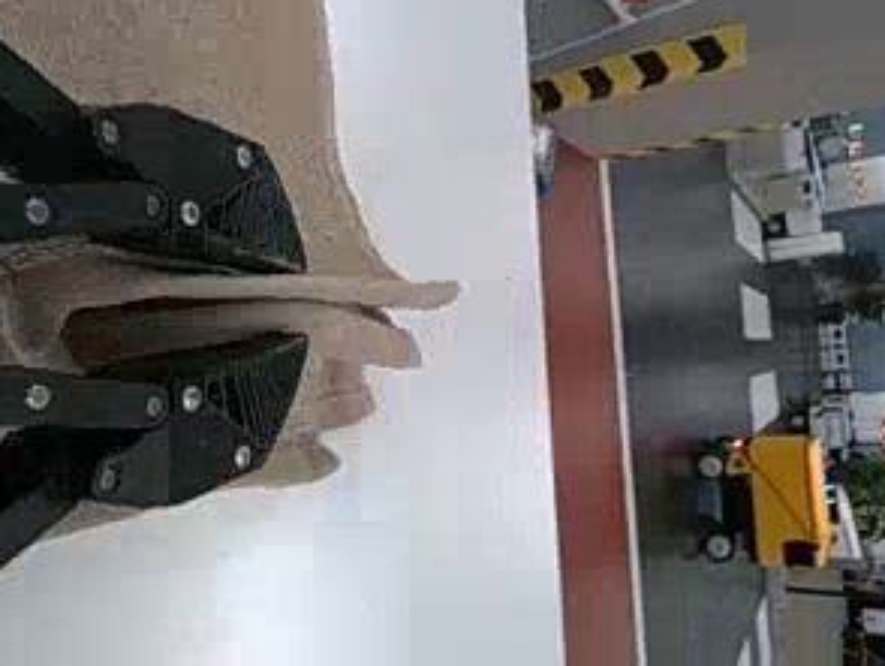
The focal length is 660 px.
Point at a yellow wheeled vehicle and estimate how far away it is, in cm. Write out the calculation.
Location: (772, 507)
Edge pixels: (761, 438), (770, 561)
Size in pixels = √((770 - 761)² + (561 - 438)²) = 123 px
Real size ≈ 71.3 cm
Depth = focal length × real size / size in pixels = 660 × 71.3 / 123 = 382.6 cm
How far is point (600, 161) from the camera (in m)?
3.26
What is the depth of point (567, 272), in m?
2.91
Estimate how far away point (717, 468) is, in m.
3.98
